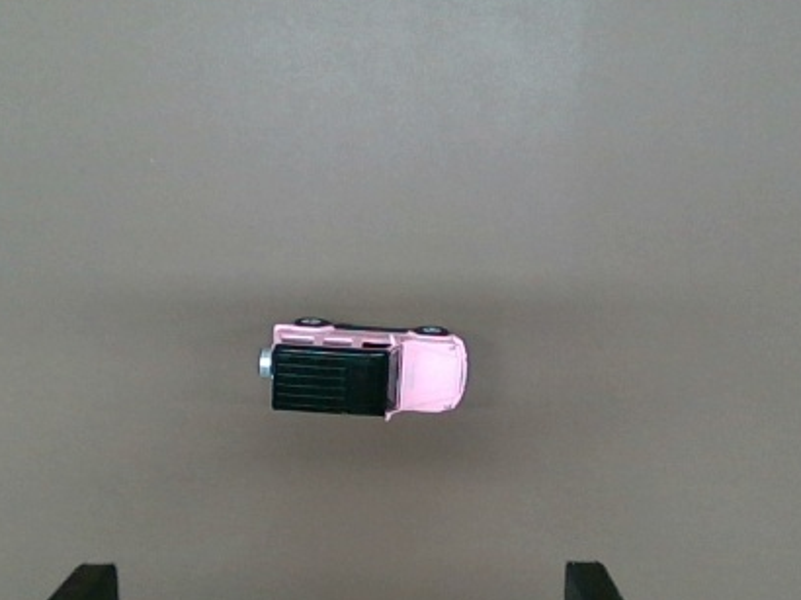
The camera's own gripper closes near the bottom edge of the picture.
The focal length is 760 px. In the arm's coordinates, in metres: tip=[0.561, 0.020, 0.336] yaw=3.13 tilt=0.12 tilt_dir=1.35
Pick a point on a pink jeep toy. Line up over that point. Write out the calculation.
Pink jeep toy: at (327, 366)
Spot straight below the gripper: (388, 277)
Error right in the picture ≈ -0.036 m
Error up in the picture ≈ -0.041 m
Picture right, in the arm's axes = (cos(yaw), sin(yaw)) = (cos(3.13), sin(3.13)) = (-1.000, 0.012)
Picture up, in the arm's axes = (-sin(yaw), cos(yaw)) = (-0.012, -1.000)
Move = error right × picture right + error up × picture up = -0.036 × (-1.000, 0.012) + (-0.041) × (-0.012, -1.000) = (0.036, 0.041) m
Target = tip + move = (0.561, 0.020) + (0.036, 0.041) = (0.597, 0.061) m
Length of the move = √(0.036² + 0.041²) = 0.055 m
Lined up already (within 0.02 m)? 0.055 ≥ 0.02, so no
